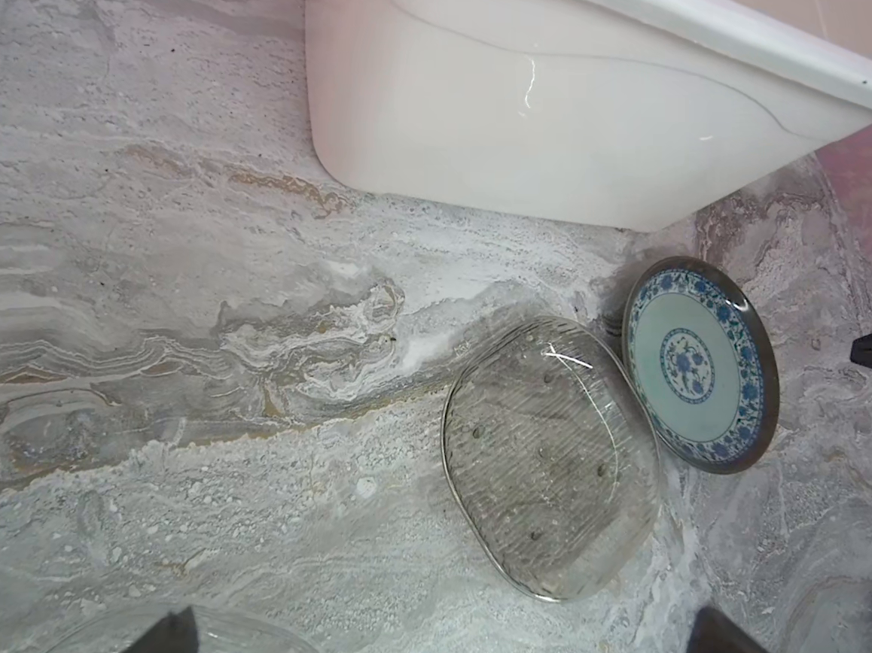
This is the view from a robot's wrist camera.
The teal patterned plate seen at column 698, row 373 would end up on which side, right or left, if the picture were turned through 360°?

right

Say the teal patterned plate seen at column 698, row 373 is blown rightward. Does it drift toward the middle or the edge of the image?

the edge

